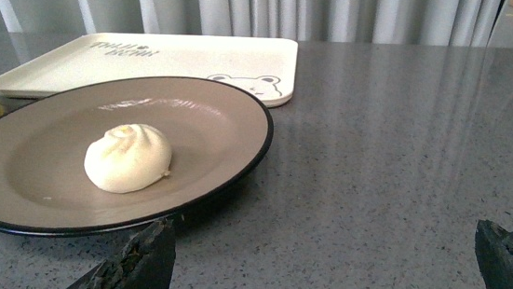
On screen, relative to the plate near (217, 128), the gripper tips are lower.
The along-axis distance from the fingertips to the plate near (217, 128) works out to 220 mm.
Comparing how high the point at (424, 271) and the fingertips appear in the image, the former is lower.
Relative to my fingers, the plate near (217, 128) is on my left.
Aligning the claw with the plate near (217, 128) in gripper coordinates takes 71 mm left and 82 mm down.
